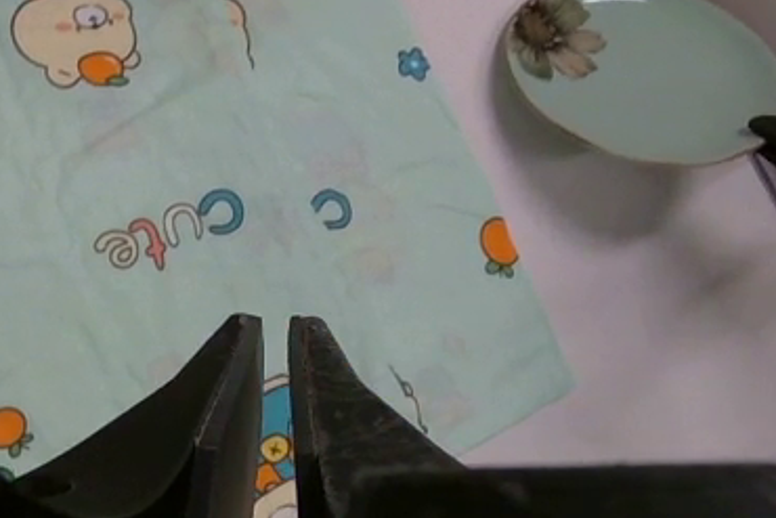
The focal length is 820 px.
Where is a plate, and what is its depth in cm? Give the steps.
Pixel: (630, 61)
Endpoints: (520, 8), (747, 122)
Span in pixels = sqrt((747 - 520)**2 + (122 - 8)**2) = 254 px
Actual span ~ 17.8 cm
Distance from the camera = focal length * actual span / span in pixels = 820 * 17.8 / 254 = 57.5 cm
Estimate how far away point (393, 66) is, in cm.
56.2
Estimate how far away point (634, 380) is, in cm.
56.6
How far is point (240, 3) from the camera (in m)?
0.527
